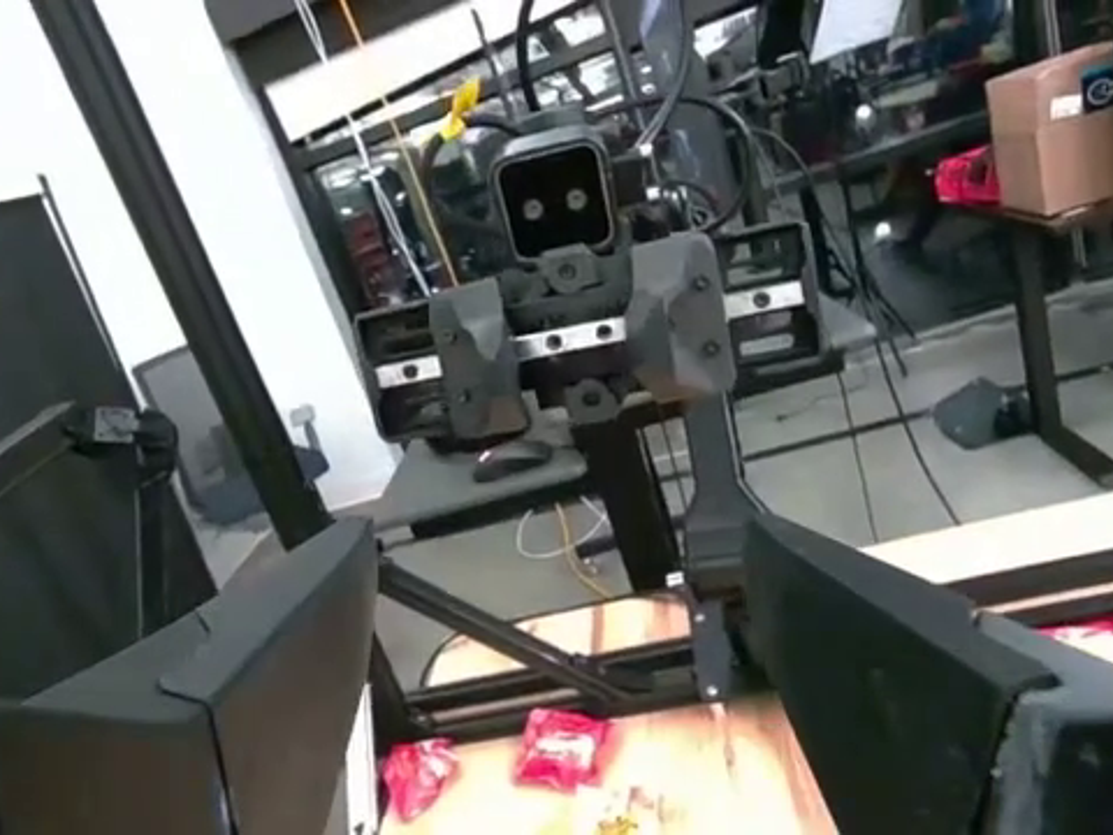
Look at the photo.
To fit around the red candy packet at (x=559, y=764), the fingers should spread 0.07m.
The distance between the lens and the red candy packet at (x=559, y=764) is 0.64m.
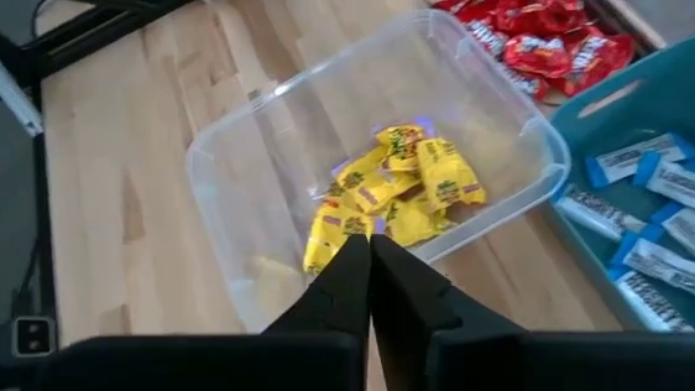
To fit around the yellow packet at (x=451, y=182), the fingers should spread 0.05m.
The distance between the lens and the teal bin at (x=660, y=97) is 0.35m.
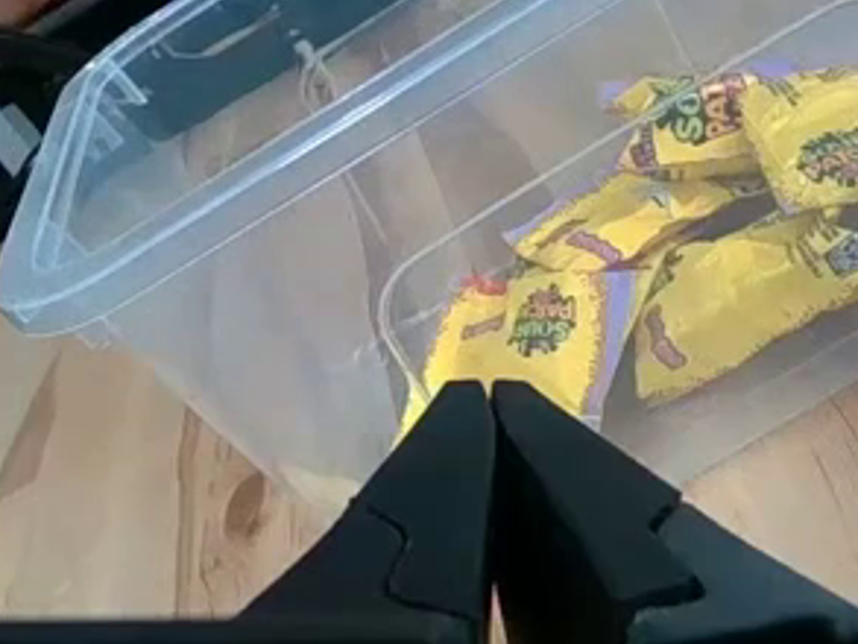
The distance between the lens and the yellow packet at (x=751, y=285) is 0.23m.
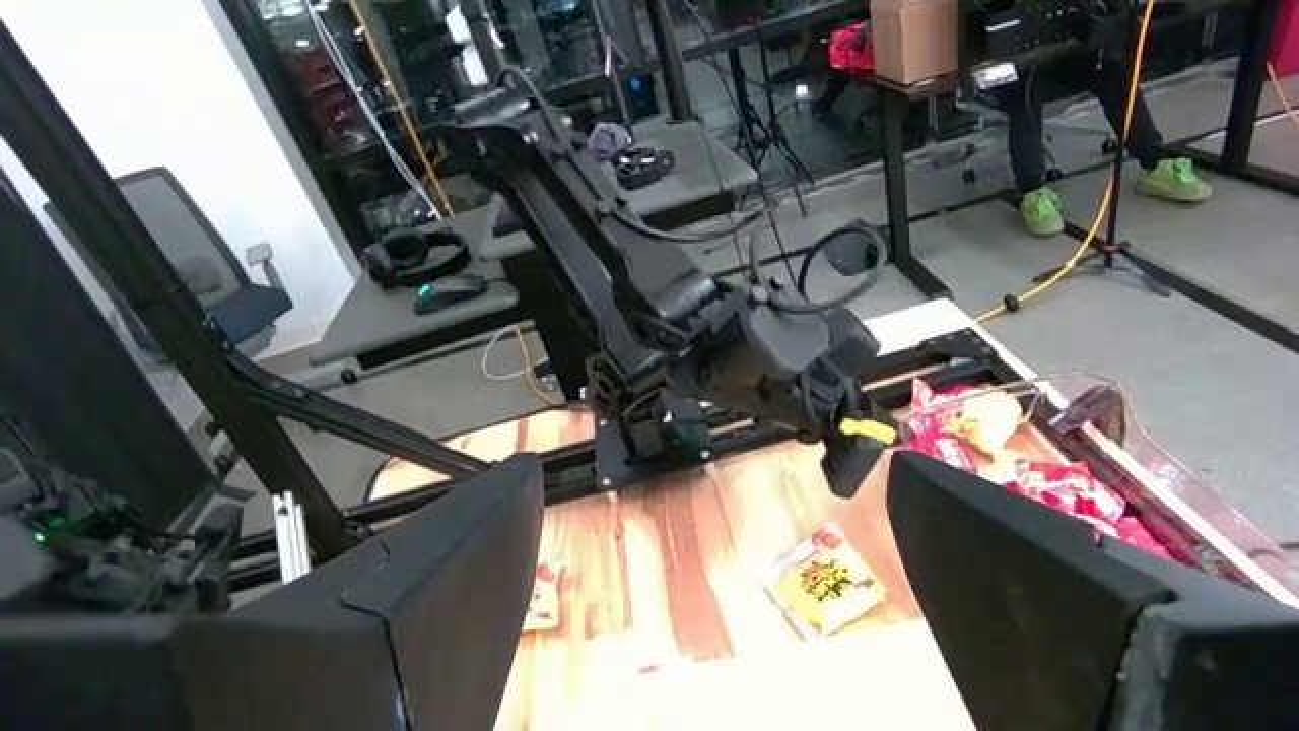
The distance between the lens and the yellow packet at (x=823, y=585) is 0.54m.
